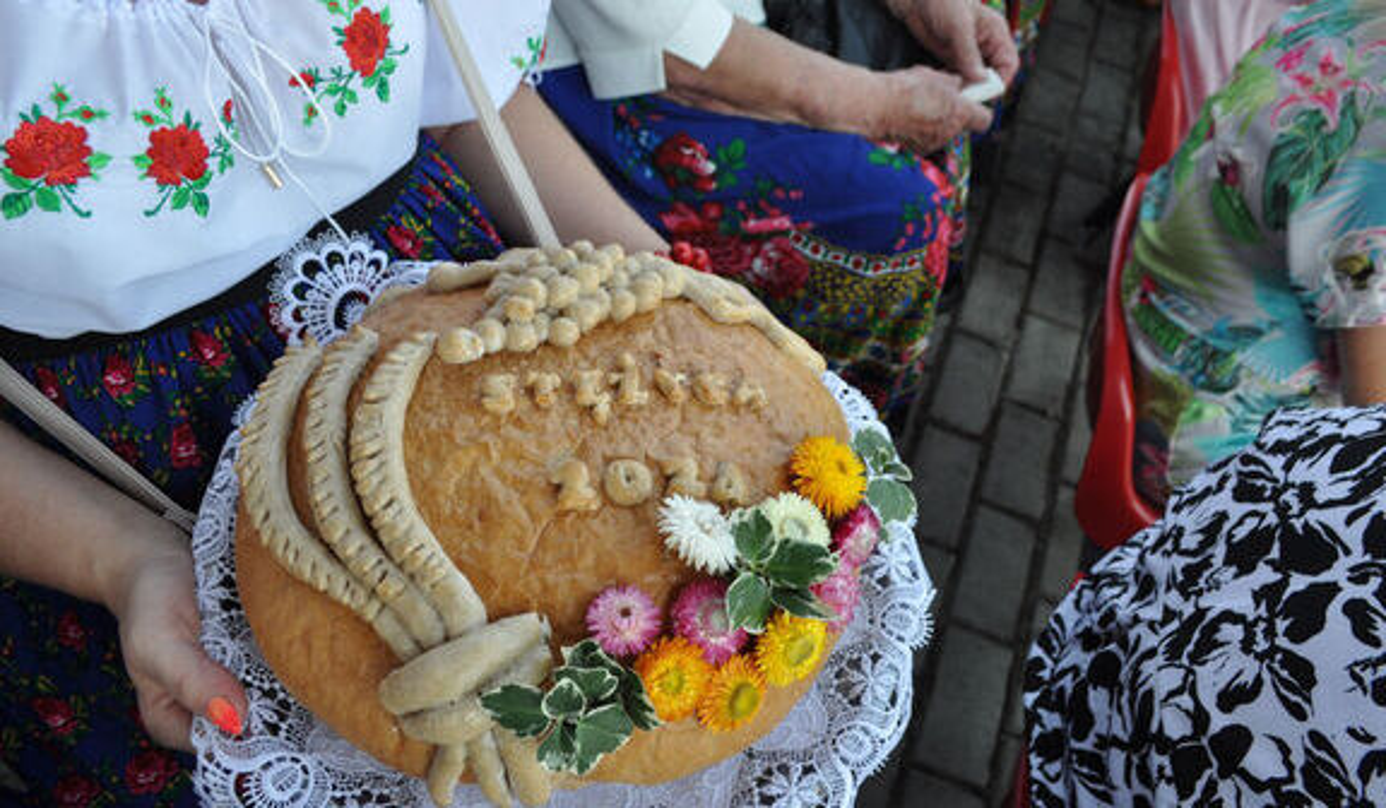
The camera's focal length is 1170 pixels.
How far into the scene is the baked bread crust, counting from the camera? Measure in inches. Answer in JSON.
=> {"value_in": 24.0}
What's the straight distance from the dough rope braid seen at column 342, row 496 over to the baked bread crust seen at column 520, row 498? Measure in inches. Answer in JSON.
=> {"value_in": 3.5}
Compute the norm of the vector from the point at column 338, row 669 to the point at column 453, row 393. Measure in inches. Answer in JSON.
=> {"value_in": 6.1}
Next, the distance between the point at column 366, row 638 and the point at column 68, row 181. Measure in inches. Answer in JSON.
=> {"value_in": 11.7}
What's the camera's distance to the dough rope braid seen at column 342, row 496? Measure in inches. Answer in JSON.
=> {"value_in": 23.5}
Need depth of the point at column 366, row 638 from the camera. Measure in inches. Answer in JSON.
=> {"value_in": 23.7}
